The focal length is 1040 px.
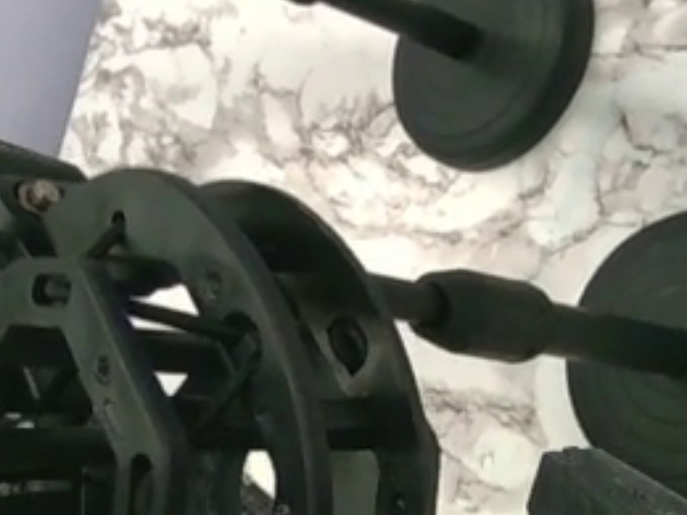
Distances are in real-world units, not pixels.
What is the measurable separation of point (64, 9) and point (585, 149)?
0.551 metres

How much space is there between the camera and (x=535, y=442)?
44.1cm

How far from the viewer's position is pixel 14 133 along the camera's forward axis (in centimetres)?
86.2

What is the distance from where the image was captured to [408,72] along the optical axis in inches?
20.22

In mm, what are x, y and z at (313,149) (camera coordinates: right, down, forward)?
(-18, -60, 592)

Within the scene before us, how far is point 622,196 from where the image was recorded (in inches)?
16.89

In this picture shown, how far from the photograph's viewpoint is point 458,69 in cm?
48.7

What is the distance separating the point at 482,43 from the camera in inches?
18.86

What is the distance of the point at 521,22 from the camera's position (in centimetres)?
46.5

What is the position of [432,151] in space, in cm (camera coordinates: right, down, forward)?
(4.1, -4.9, 49.8)

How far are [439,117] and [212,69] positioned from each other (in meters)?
0.240

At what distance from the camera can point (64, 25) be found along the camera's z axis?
0.861 meters

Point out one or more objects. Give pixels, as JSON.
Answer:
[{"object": "cage", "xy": [212, 455]}]

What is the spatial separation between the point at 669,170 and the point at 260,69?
30.2 cm
